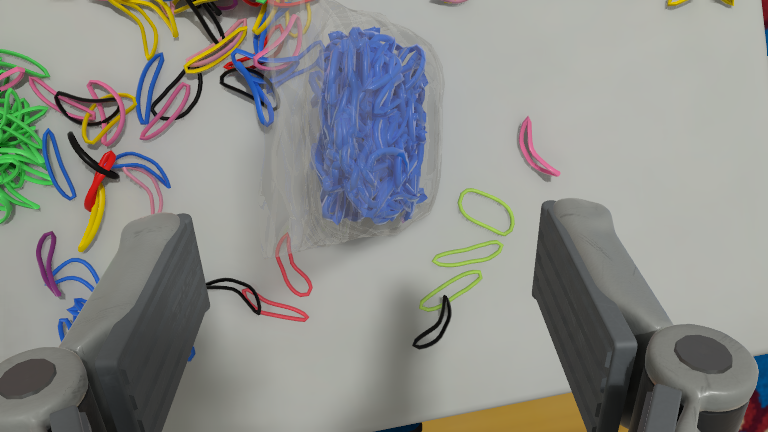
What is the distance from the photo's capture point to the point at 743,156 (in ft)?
0.85

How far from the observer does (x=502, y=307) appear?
10.58 inches

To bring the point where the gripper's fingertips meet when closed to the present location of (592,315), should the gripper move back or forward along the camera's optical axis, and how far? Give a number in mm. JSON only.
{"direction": "back", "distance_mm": 27}

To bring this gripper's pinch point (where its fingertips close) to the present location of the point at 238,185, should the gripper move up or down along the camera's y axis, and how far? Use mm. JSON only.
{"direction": "up", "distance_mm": 25}

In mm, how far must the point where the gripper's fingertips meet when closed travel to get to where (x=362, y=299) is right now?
133

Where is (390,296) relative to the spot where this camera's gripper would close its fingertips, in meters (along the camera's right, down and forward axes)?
(0.006, 0.020, 0.132)

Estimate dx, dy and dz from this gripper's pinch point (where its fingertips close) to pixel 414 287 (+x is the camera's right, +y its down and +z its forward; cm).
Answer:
(1.5, 1.6, 13.1)

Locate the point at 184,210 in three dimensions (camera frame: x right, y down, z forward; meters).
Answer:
(-0.079, -0.002, 0.261)

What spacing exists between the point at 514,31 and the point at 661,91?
2.45 inches

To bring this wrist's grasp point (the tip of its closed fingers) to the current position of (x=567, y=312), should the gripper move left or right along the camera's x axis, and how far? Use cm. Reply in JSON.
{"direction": "right", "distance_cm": 3.7}

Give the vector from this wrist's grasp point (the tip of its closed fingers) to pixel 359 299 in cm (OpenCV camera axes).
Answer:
(-0.7, 2.1, 13.2)

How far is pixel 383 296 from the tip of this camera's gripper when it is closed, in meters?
0.13

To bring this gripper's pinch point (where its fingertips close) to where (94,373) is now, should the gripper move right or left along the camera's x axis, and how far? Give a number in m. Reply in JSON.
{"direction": "left", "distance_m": 0.044}

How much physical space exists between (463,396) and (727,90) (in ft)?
0.53

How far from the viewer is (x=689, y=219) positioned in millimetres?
264

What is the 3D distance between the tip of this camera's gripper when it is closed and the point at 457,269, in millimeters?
135

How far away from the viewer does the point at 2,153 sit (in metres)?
0.25

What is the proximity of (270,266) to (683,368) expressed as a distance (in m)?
0.19

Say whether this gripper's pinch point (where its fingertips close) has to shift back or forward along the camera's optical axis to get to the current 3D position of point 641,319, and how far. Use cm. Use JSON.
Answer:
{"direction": "back", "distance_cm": 3.1}

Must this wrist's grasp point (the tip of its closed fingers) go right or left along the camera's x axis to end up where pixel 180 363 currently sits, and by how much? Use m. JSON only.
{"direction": "left", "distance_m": 0.036}
